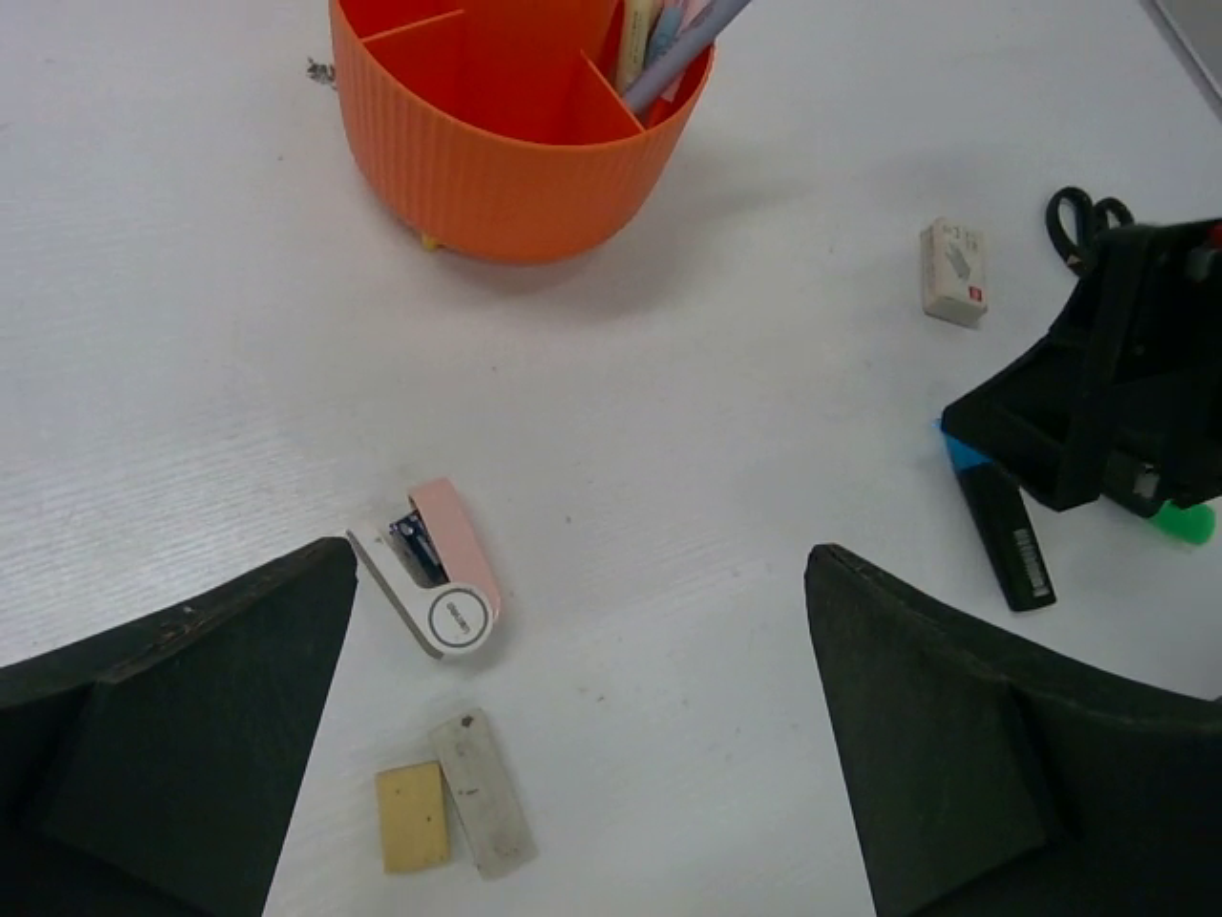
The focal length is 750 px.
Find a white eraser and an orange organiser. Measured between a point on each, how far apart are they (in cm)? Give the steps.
White eraser: pixel (951, 249), depth ≈ 40.5 cm
Orange organiser: pixel (478, 106), depth ≈ 30.0 cm
Offset across the image ≈ 24.3 cm
Depth offset = 40.5 - 30.0 = 10.5 cm
Distance = √(offset across the image² + depth offset²) = √(24.3² + 10.5²) = 26.5 cm
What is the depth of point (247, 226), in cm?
32.0
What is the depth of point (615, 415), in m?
0.34
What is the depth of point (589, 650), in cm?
29.8
